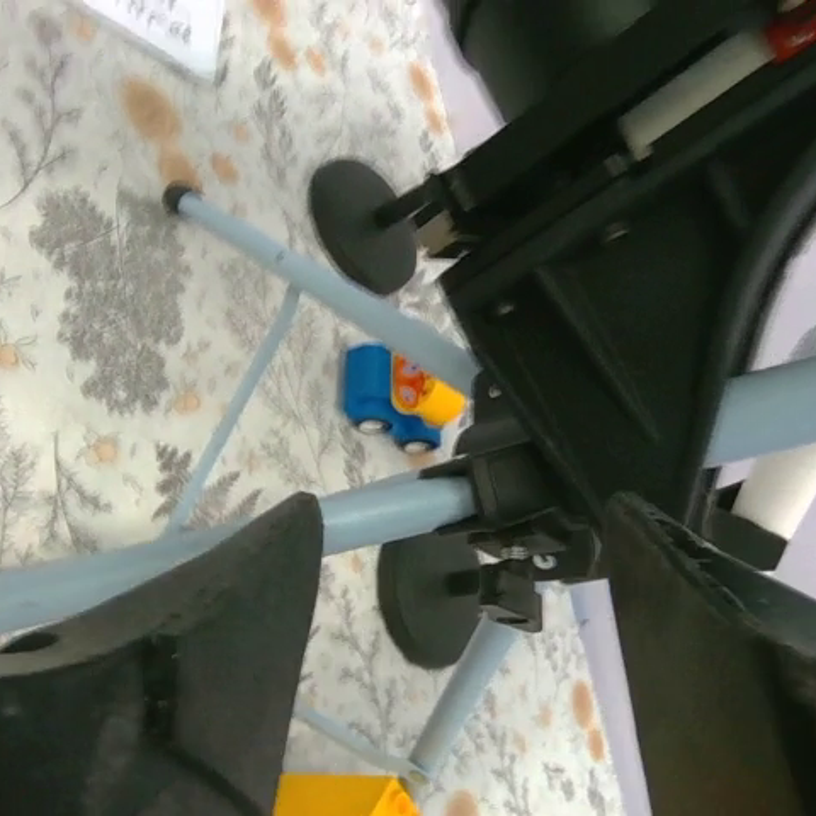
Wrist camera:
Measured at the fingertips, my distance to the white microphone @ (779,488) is 272 millimeters.
